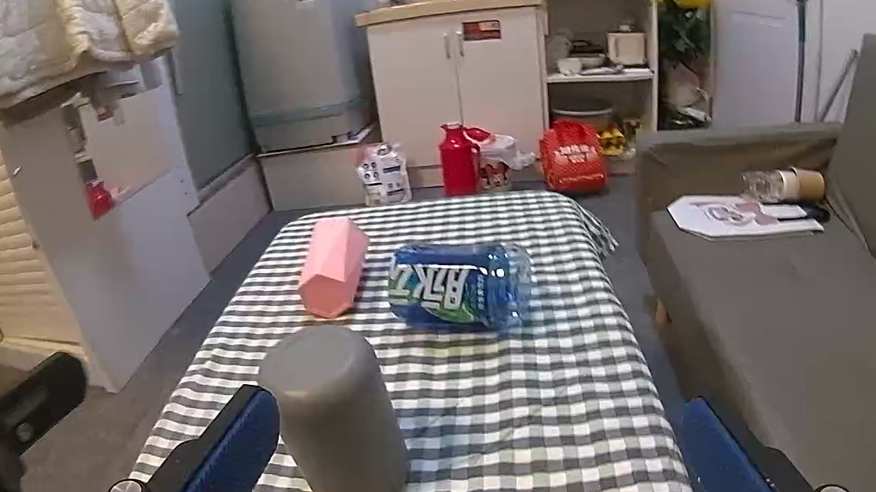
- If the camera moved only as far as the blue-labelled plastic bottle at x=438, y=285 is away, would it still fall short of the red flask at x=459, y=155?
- yes
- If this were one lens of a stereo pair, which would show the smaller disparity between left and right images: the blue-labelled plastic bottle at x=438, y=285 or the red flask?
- the red flask
